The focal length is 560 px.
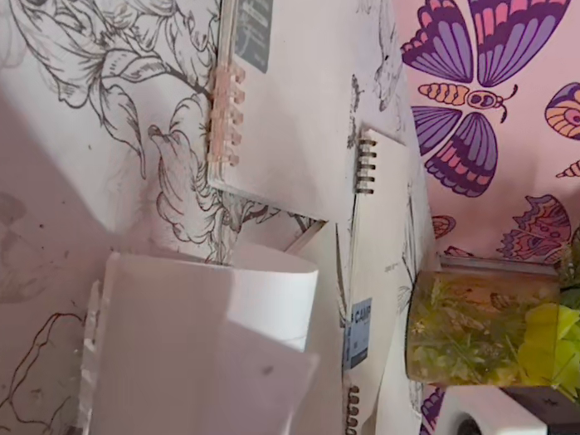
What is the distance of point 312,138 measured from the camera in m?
0.368

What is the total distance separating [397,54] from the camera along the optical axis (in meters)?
0.583

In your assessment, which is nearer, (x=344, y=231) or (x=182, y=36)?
(x=182, y=36)

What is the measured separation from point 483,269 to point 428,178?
0.818ft

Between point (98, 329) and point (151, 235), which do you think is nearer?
point (98, 329)

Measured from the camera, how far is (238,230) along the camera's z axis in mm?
298

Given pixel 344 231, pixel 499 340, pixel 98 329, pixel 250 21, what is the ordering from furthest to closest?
1. pixel 499 340
2. pixel 344 231
3. pixel 250 21
4. pixel 98 329

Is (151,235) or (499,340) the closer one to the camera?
(151,235)

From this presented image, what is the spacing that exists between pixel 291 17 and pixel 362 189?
18.2 cm

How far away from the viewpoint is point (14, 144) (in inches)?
6.42

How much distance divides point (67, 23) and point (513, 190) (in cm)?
72.7

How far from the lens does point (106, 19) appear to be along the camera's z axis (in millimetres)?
198

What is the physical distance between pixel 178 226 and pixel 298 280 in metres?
0.146

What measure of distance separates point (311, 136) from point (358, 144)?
13.0 centimetres

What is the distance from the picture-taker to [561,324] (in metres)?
0.667

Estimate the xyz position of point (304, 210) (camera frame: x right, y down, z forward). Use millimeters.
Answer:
(6, -4, 361)

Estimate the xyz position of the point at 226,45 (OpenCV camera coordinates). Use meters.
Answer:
(-0.032, -0.076, 0.270)

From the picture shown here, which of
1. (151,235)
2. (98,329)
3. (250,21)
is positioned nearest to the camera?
(98,329)

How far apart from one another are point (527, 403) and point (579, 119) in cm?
54.6

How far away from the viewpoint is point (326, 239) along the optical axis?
0.411m

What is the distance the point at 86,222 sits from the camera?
193mm

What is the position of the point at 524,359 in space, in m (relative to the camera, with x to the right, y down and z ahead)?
(0.271, 0.159, 0.696)

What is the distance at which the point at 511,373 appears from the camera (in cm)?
70.4
